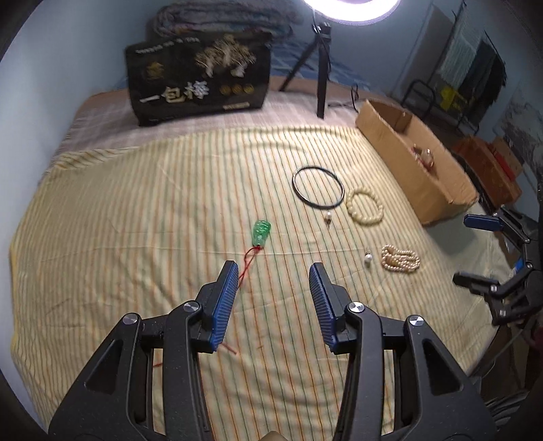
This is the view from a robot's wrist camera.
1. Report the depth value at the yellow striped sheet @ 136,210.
Its depth is about 19.5 cm.
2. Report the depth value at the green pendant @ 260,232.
Its depth is about 21.1 cm.
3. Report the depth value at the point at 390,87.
Its depth is about 167.0 cm.
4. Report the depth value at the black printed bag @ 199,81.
Its depth is about 27.0 cm.
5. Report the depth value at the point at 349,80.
Its depth is about 66.2 cm.
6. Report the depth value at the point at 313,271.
Its depth is about 11.1 cm.
